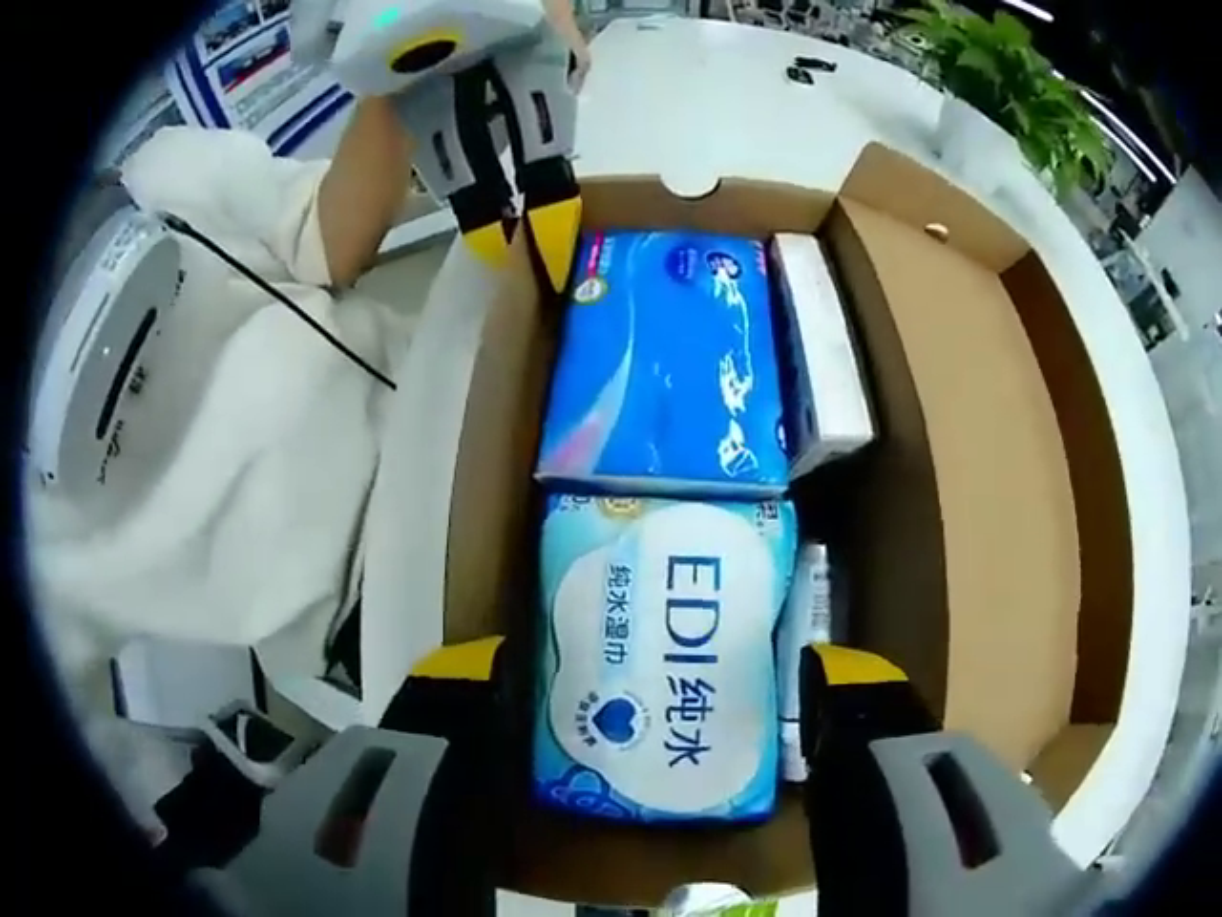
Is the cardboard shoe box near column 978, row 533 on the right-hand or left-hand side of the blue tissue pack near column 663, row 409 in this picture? right
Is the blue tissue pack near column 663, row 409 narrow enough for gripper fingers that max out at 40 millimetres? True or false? false
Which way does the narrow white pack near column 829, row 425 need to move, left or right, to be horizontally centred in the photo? left
